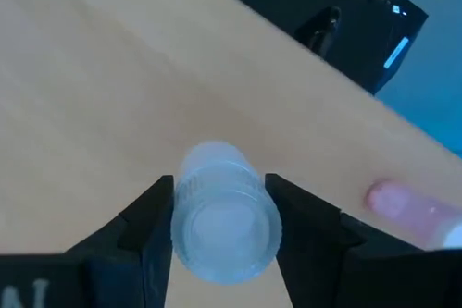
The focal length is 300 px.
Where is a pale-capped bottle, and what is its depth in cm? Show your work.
Position in the image: (218, 220)
Opposite edges: (173, 208), (280, 219)
Span in pixels = √((280 − 173)² + (219 − 208)²) = 108 px
Real span ≈ 3.0 cm
Depth = focal length × real span / span in pixels = 300 × 3.0 / 108 = 8.3 cm
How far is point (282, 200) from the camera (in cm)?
8.7
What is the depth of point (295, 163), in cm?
17.9
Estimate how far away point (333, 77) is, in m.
0.171
